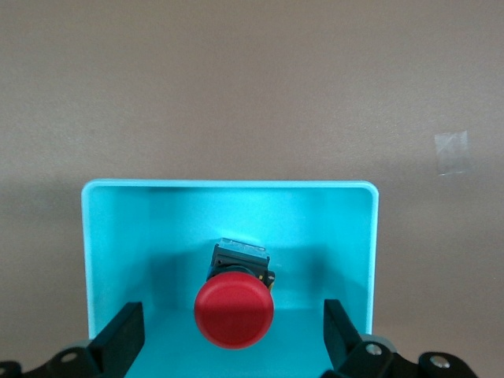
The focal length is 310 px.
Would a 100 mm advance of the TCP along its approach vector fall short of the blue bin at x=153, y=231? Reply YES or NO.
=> NO
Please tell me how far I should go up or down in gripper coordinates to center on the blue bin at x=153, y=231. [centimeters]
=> 2.9 up
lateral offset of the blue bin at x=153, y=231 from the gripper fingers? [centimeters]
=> 6.2 to the left
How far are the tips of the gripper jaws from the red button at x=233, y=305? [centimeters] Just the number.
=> 2.1
